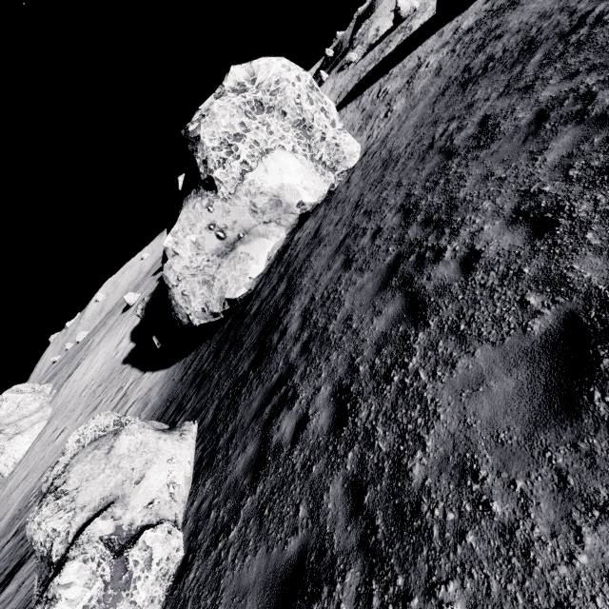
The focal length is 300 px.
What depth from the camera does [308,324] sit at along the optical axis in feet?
27.6

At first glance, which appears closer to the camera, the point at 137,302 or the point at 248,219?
the point at 248,219

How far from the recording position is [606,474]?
2.27 meters

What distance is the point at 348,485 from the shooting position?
3.94 metres

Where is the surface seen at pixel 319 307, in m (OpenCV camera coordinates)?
(0.42, 0.09, 8.62)

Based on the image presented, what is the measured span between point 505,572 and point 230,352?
1158 centimetres

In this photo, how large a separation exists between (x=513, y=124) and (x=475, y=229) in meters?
3.60

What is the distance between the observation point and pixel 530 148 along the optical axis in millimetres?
5836

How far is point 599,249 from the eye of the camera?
11.5 feet

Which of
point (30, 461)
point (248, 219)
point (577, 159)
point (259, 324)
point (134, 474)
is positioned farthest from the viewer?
point (30, 461)

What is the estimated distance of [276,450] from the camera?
18.7 feet

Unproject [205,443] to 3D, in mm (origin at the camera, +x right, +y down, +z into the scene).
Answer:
(-2801, 3927, 8578)

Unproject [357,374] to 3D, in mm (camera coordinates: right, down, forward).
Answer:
(927, 1228, 5348)

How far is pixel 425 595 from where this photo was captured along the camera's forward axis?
259 cm

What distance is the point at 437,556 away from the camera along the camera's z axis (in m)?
2.71

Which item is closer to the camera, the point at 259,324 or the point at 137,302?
the point at 259,324

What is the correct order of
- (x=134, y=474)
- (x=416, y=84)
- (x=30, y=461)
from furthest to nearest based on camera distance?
(x=30, y=461), (x=416, y=84), (x=134, y=474)

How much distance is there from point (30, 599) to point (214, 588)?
14.0m

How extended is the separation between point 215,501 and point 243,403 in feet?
8.34

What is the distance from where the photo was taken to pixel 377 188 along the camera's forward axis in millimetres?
11531

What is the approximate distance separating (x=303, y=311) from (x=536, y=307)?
6412mm

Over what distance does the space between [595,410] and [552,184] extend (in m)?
3.83

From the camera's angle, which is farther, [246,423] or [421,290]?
[246,423]
